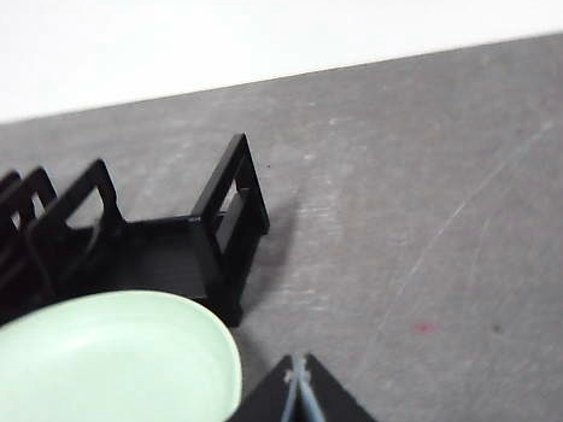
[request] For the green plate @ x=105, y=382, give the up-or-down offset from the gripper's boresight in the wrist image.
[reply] Down: 10.7 centimetres.
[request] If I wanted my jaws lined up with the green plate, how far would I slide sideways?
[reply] Left: 11.2 centimetres.
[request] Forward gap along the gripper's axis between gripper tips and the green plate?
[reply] ~15.5 centimetres.
